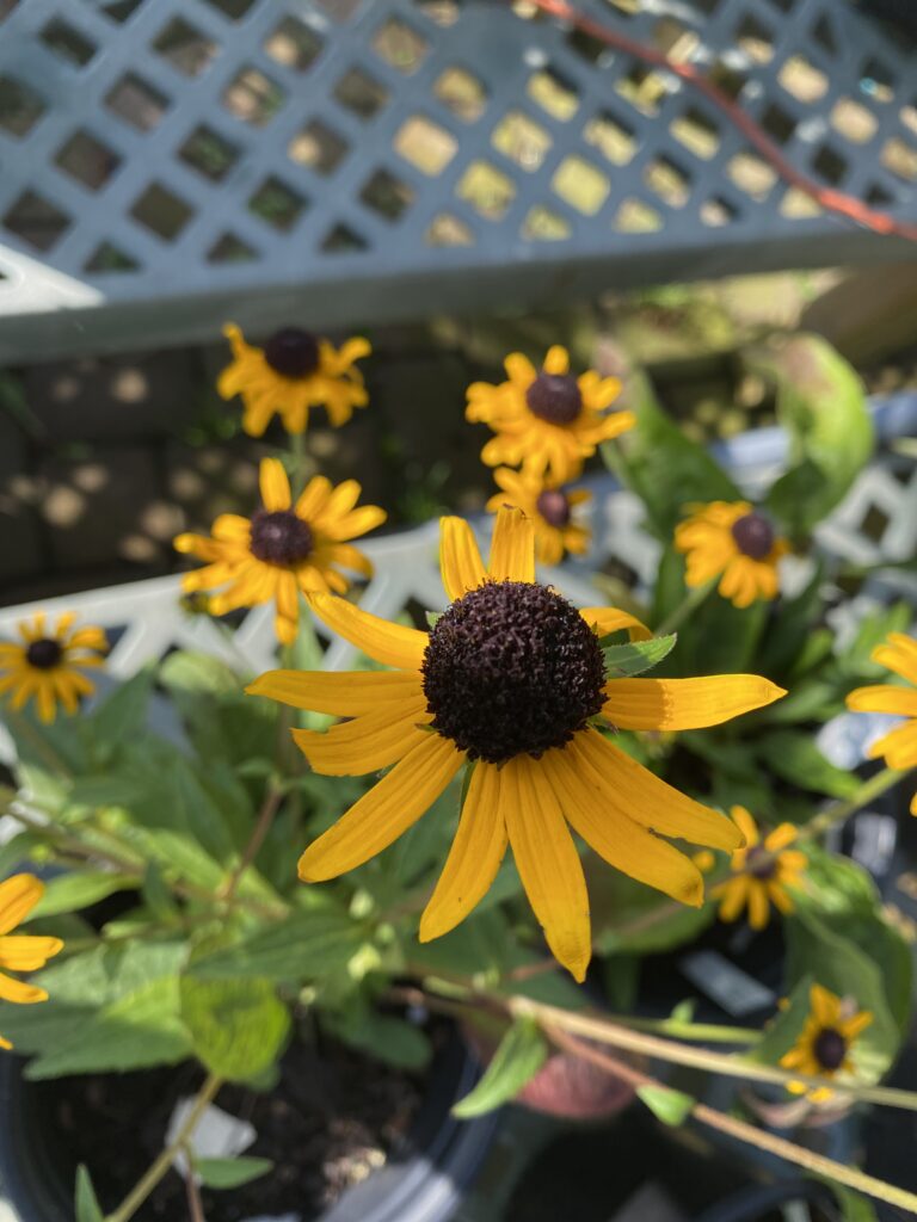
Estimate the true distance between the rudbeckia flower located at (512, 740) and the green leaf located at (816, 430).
0.230 meters
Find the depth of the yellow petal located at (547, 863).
The camera is 0.179 meters from the yellow petal located at (547, 863).
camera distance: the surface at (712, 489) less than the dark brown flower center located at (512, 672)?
No.
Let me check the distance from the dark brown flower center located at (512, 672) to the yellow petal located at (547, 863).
They're about 0.029 meters apart.
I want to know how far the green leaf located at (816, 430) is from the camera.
Roughly 0.372 meters from the viewpoint.
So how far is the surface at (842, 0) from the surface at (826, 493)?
It comes to 0.218 meters.
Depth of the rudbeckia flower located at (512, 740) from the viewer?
Roughly 0.182 meters.
